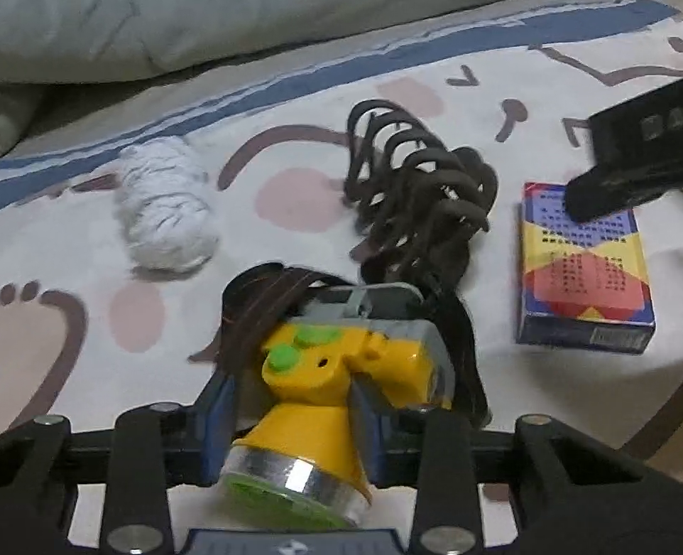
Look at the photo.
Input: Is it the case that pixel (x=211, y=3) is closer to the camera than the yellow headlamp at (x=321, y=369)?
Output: nope
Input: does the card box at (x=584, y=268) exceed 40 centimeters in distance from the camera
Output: nope
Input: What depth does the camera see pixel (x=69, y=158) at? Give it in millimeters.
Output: Close to 337 millimeters.
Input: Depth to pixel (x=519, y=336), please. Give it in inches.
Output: Depth: 8.5 inches.
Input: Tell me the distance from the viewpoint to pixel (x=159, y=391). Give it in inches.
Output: About 8.3 inches from the camera.
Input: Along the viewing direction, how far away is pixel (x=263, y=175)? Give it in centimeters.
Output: 29.2 centimeters from the camera.
